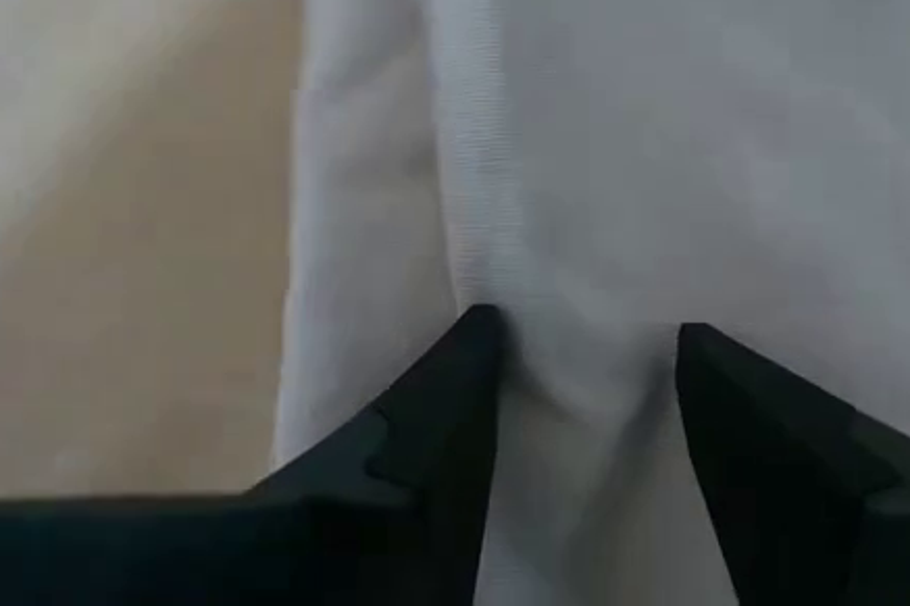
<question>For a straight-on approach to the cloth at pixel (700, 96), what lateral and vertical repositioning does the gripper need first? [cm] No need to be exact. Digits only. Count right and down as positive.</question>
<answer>[2, -4]</answer>
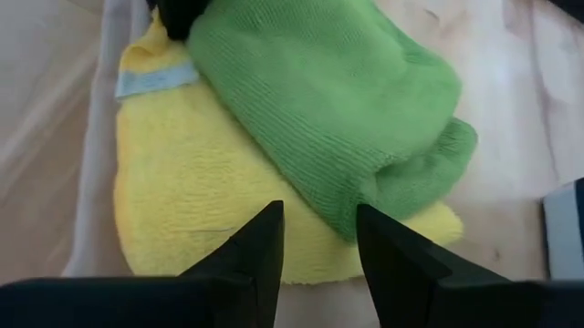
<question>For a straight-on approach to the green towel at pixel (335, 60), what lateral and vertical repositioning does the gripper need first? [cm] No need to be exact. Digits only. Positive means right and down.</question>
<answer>[1, -5]</answer>
